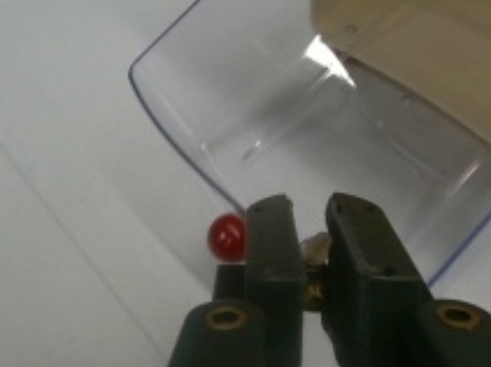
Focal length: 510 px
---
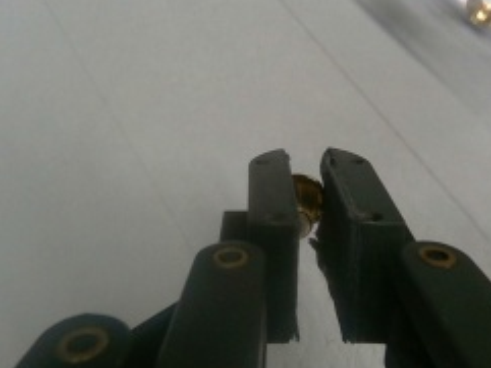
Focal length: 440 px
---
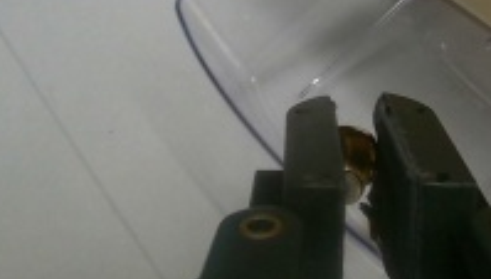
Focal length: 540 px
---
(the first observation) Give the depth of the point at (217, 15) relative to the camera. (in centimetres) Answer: 26.0
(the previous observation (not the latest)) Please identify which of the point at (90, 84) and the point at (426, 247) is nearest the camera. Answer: point at (426, 247)
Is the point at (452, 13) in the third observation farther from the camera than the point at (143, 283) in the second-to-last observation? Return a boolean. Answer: True
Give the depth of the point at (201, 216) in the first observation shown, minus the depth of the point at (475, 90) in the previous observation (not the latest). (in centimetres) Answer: 3.5
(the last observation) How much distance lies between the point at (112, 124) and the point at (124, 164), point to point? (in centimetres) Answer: 1.8
